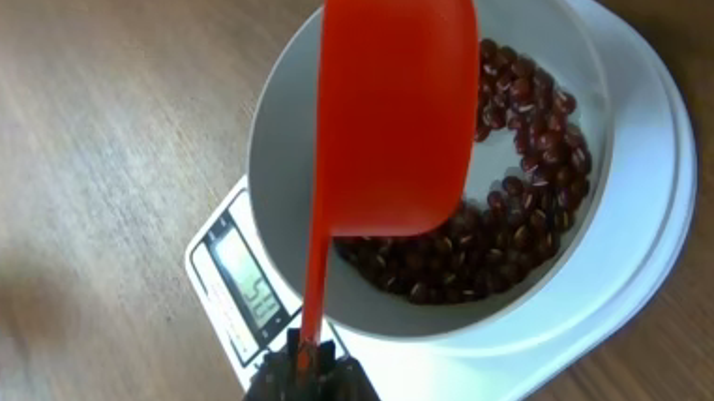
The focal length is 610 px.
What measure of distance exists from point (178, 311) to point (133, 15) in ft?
0.673

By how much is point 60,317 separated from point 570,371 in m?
0.311

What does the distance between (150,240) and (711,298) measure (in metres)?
0.280

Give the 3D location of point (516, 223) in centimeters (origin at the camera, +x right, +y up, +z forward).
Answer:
(5.3, -0.8, 20.7)

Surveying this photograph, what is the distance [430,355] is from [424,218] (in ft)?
0.400

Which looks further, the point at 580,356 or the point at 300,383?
the point at 580,356

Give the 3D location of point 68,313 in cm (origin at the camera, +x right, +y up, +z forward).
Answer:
(-18.5, -7.3, 38.4)

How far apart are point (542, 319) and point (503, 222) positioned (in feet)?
0.111

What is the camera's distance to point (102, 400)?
0.355 meters

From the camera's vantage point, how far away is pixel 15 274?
0.419 m

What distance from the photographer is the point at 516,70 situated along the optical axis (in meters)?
0.211

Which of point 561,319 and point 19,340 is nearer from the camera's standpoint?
point 561,319

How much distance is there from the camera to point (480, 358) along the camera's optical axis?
226 millimetres

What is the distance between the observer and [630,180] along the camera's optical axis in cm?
19.5

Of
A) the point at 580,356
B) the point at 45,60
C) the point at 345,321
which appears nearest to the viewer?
the point at 345,321

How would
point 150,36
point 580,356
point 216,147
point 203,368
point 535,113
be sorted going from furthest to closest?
point 150,36 → point 216,147 → point 203,368 → point 580,356 → point 535,113

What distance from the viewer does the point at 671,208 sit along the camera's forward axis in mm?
199

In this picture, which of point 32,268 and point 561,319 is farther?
point 32,268

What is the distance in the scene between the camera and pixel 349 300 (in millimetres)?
202

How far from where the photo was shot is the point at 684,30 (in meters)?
0.232

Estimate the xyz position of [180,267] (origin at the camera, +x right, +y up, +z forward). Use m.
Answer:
(-0.100, -0.037, 0.341)

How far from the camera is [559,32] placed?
177 mm

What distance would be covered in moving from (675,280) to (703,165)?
0.138 ft
